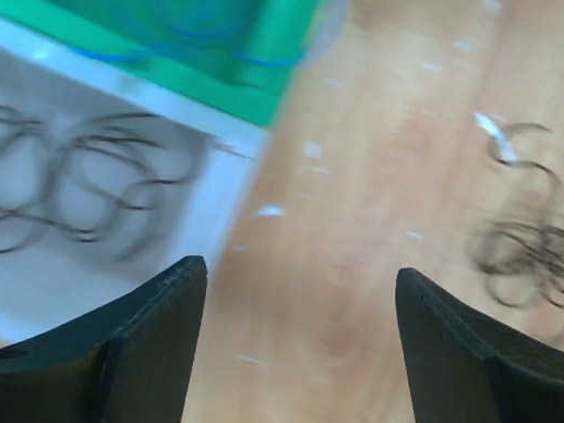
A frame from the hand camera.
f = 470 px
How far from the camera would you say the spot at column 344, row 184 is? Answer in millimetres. 268
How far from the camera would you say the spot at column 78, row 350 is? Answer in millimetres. 77
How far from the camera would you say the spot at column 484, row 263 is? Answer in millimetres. 281
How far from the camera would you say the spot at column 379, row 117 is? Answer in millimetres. 262
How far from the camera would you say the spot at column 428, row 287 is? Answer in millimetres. 118
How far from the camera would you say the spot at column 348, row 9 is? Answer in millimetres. 250
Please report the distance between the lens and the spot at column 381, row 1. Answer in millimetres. 250
